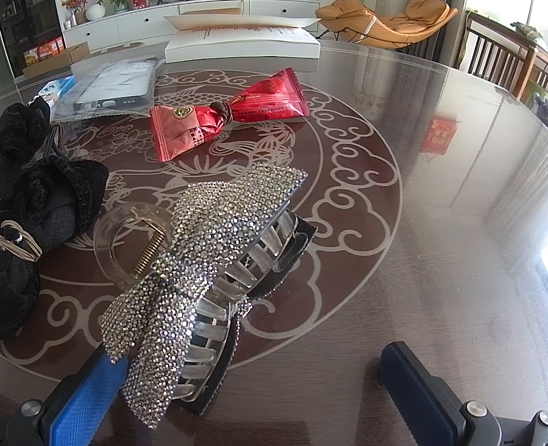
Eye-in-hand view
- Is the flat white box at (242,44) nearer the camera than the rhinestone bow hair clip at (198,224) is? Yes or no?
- No.
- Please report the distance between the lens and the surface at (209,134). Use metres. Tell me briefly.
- The surface at (209,134) appears at a camera distance of 0.197 metres.
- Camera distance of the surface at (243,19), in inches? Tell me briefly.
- From the viewpoint of this photo, the surface at (243,19) is 14.9 inches away.
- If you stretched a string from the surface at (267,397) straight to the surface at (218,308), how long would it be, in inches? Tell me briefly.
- As the crow flies, the surface at (267,397) to the surface at (218,308) is 1.6 inches.
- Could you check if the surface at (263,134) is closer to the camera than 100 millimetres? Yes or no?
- No.
